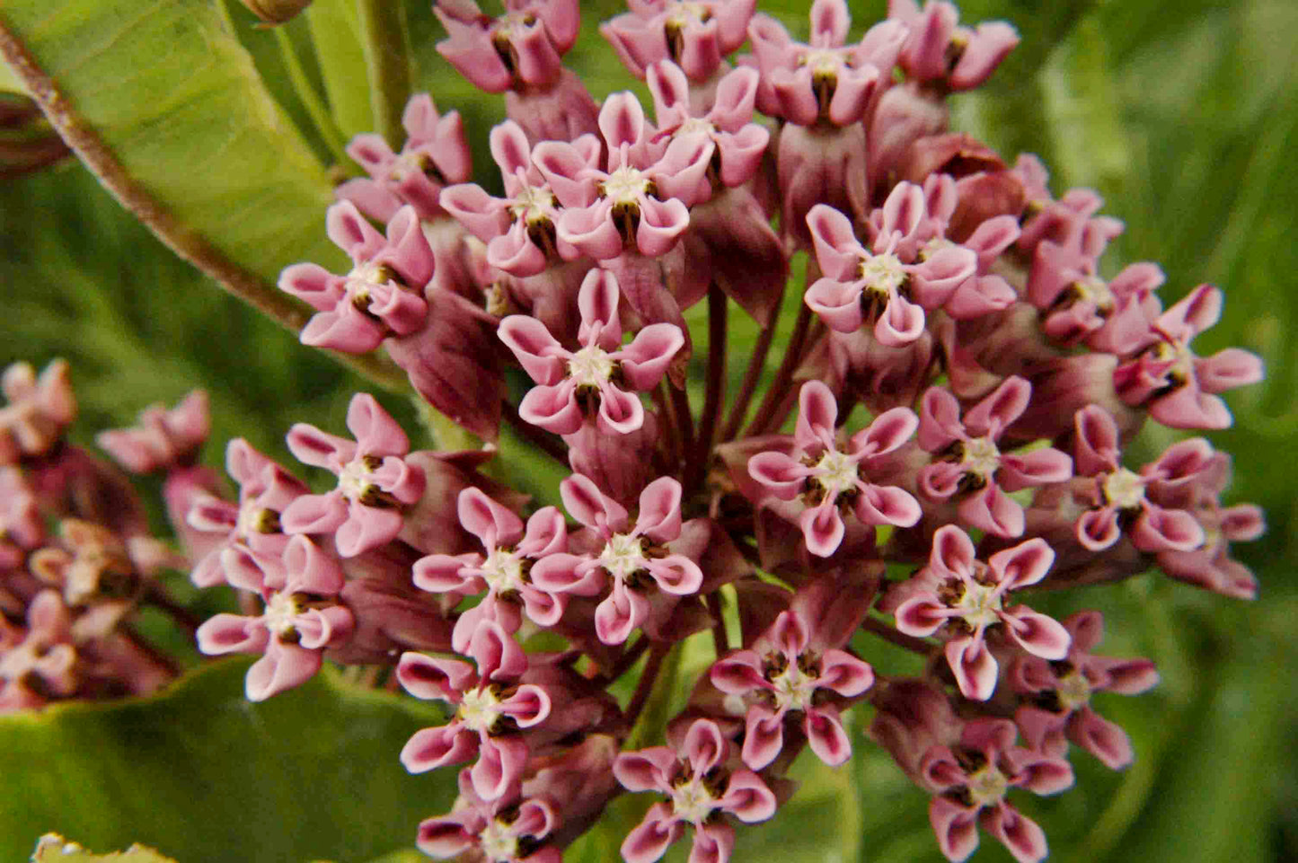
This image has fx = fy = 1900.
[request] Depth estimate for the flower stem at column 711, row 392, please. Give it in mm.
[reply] about 101 mm
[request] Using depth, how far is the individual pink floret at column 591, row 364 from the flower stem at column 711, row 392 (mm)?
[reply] about 12 mm
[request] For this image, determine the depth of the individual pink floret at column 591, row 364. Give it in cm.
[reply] about 9.1 cm
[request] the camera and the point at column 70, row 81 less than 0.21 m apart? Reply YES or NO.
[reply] YES
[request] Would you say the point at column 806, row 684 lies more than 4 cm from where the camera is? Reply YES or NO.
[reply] YES
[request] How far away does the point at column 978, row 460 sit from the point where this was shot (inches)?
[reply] about 3.7 in
